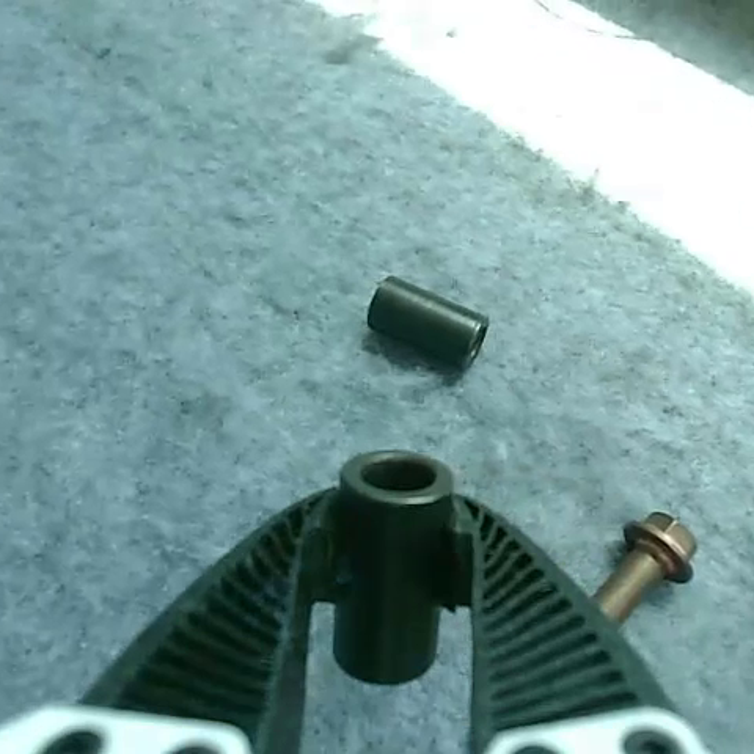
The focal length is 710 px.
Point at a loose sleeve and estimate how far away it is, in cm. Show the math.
Location: (426, 321)
Edges: (371, 300), (479, 347)
Size in the image = √((479 − 371)² + (347 − 300)²) = 118 px
Real size ≈ 3.6 cm
Distance = focal length × real size / size in the image = 710 × 3.6 / 118 = 21.7 cm
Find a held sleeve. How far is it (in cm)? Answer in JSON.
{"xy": [393, 550], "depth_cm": 11.7}
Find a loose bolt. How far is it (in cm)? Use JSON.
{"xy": [643, 563], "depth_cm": 18.5}
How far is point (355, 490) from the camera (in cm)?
11.7
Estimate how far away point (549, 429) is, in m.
0.214
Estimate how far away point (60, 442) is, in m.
0.203
